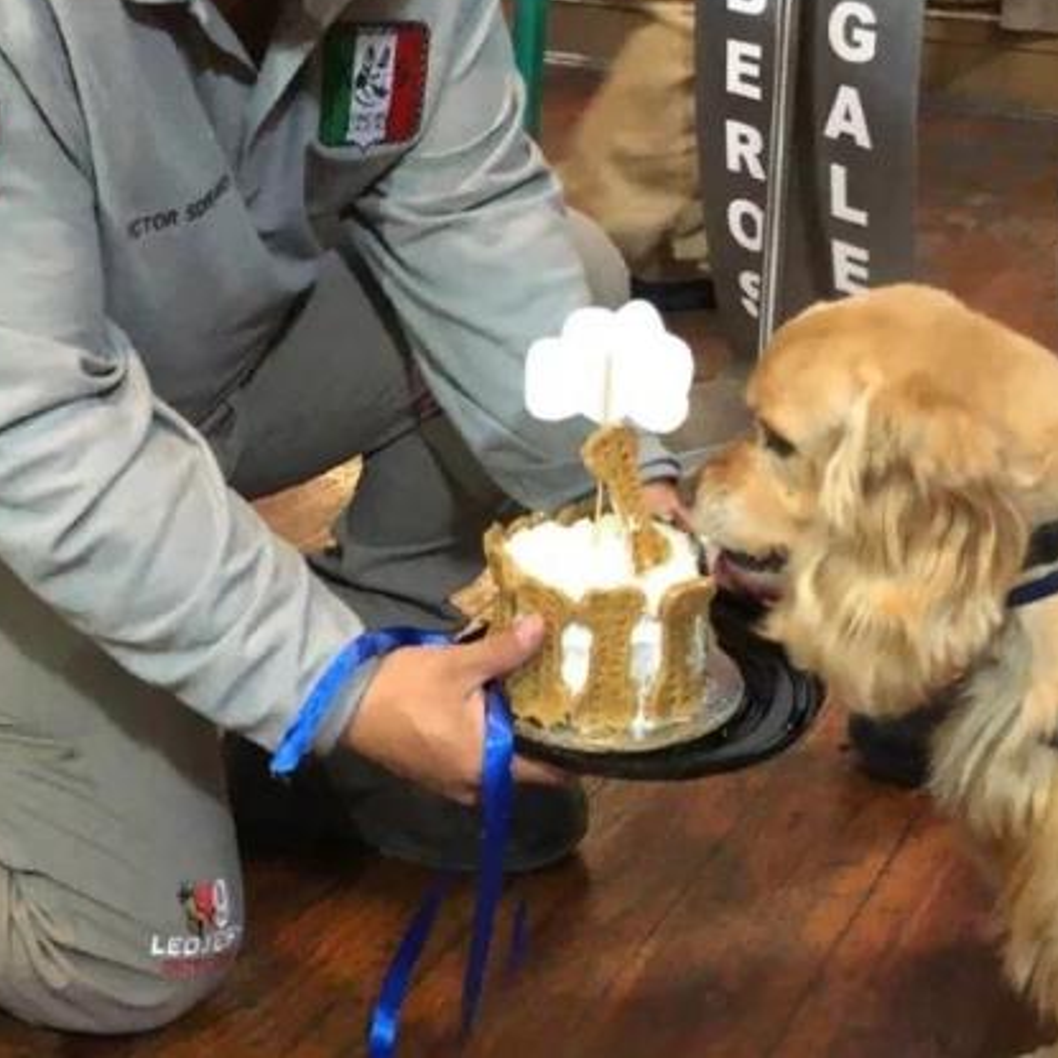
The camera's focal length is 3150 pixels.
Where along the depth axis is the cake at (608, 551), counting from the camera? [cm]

About 165.9 cm

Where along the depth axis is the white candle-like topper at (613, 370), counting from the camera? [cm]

About 162.5 cm

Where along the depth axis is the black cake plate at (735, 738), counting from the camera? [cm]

About 166.9 cm

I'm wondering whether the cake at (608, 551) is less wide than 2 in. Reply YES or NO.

NO

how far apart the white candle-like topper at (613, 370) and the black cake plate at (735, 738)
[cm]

About 20.8 cm

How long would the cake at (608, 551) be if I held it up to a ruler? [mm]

About 225 mm

